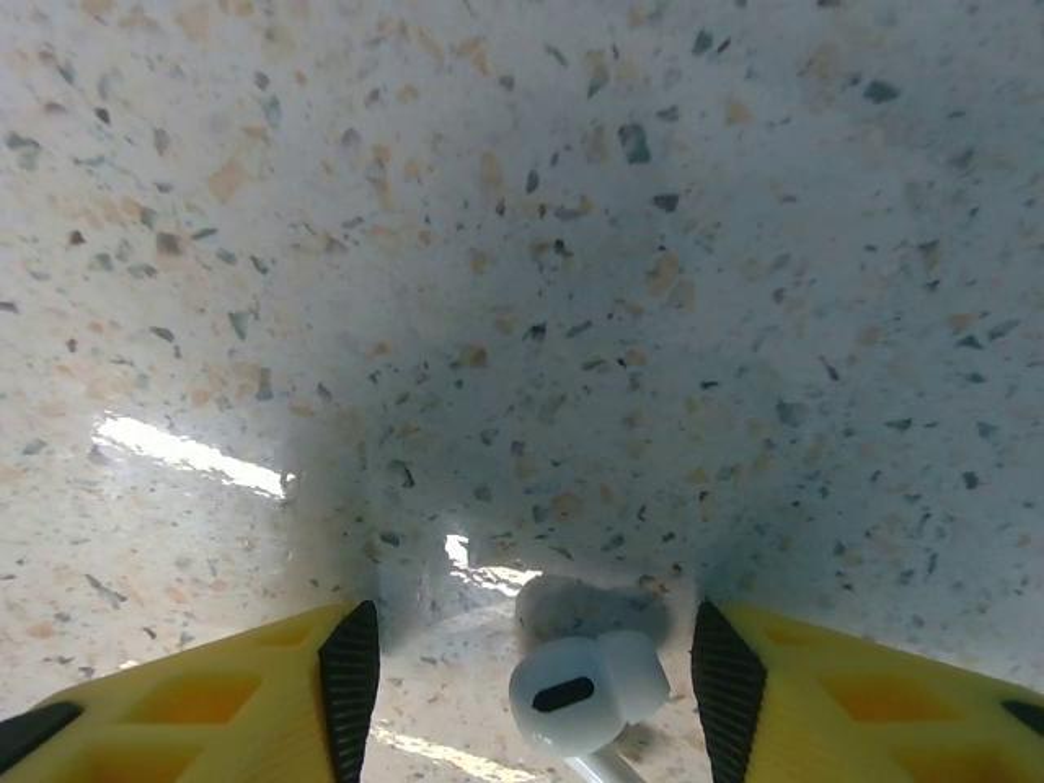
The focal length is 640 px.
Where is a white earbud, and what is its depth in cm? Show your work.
Pixel: (579, 689)
Edge pixels: (511, 707), (658, 707)
Size in pixels = 658 - 511 = 147 px
Actual size: about 2.1 cm
Depth = focal length * actual size / size in pixels = 640 * 2.1 / 147 = 9.1 cm
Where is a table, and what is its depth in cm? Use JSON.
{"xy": [539, 245], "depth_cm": 7.9}
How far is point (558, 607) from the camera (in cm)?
9.5
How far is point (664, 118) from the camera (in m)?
0.07
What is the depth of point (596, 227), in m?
0.08
